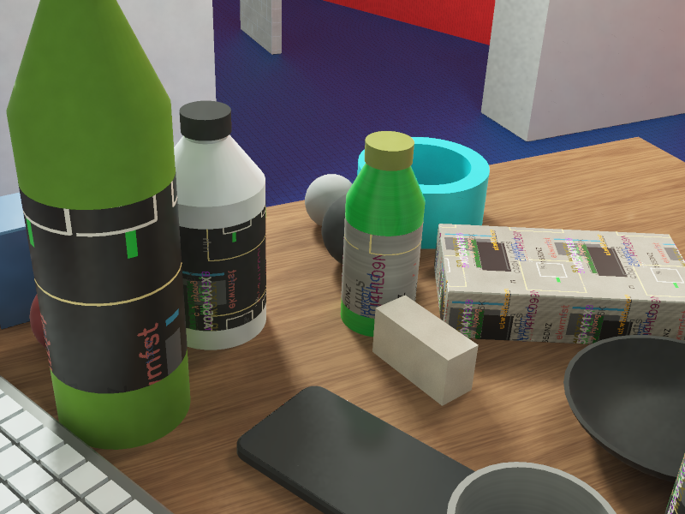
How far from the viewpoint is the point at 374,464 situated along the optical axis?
0.471 m

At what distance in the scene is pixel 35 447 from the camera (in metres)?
0.459

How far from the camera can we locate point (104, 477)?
17.46 inches

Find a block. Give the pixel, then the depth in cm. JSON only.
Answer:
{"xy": [425, 349], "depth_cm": 52.3}

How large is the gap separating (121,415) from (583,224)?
1.387 feet

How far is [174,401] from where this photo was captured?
491 mm

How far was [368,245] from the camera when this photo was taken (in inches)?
21.55

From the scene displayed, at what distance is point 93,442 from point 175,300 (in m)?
0.095

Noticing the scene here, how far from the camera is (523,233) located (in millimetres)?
633

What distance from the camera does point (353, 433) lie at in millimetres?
491

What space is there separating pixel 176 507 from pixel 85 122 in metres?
0.200

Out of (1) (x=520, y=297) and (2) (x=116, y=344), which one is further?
(1) (x=520, y=297)

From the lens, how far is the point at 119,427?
476 mm

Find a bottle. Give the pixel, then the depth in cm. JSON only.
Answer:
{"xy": [219, 230], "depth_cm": 51.9}

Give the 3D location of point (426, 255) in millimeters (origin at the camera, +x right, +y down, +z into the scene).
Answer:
(65, -1, 674)

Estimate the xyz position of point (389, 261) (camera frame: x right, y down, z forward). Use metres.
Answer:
(0.029, 0.003, 0.551)

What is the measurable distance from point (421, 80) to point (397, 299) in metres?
2.276

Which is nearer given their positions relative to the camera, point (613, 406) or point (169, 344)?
point (169, 344)

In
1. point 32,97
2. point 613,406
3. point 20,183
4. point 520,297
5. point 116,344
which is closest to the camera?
point 32,97
